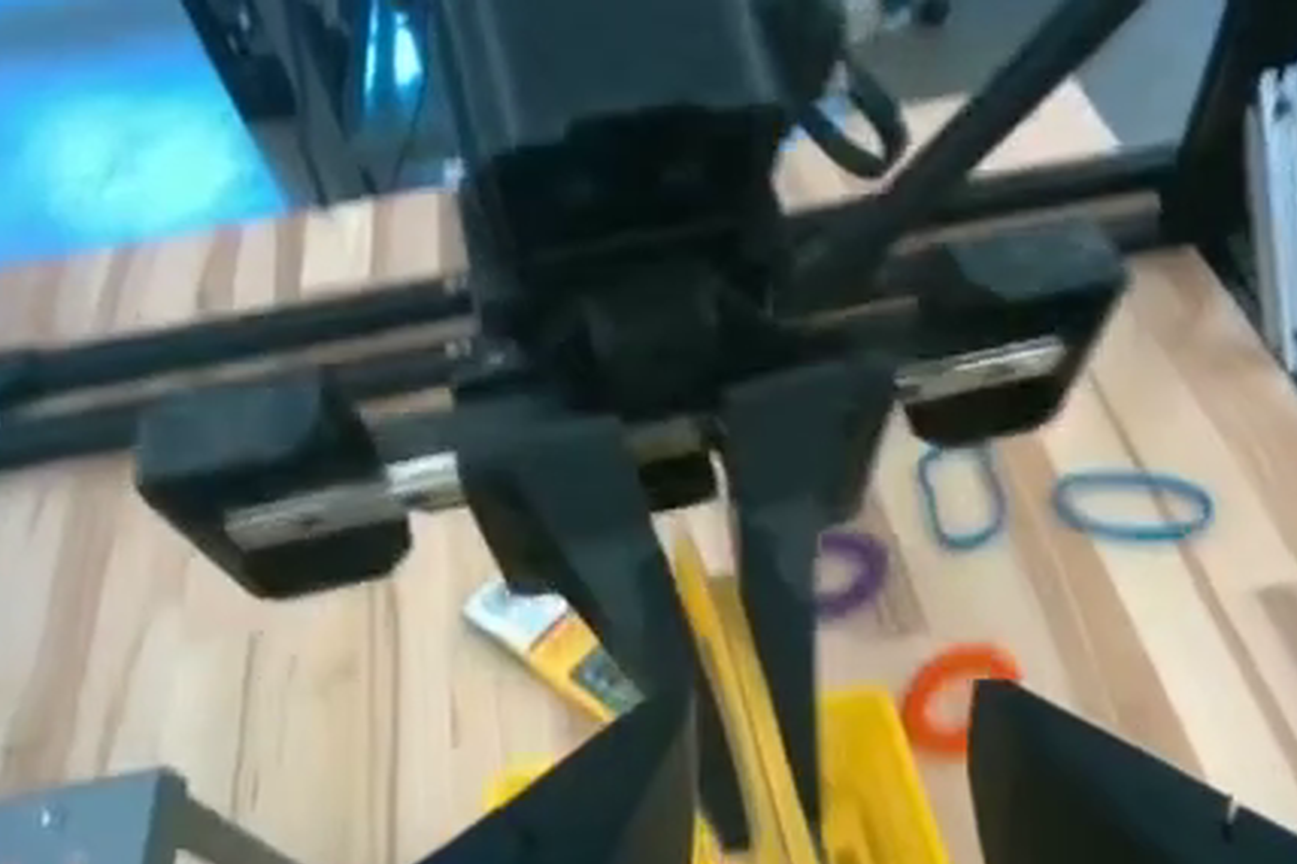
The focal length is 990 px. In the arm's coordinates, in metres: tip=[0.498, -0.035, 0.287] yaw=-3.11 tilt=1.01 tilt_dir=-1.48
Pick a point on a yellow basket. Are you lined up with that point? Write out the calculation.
Yellow basket: at (874, 783)
Spot straight below the gripper: below the image
Error right in the image ≈ 0.009 m
Error up in the image ≈ 0.111 m
Image right, in the arm's axes = (cos(yaw), sin(yaw)) = (cos(-3.11), sin(-3.11)) = (-1.000, -0.032)
Image up, in the arm's axes = (-sin(yaw), cos(yaw)) = (0.032, -1.000)
Move = error right × image right + error up × image up = 0.009 × (-1.000, -0.032) + 0.111 × (0.032, -1.000) = (-0.005, -0.111) m
Goal = tip + move = (0.498, -0.035) + (-0.005, -0.111) = (0.493, -0.146) m
Length of the move = √((-0.005)² + (-0.111)²) = 0.111 m
Lined up (within 0.02 m)? 0.111 ≥ 0.02, so no
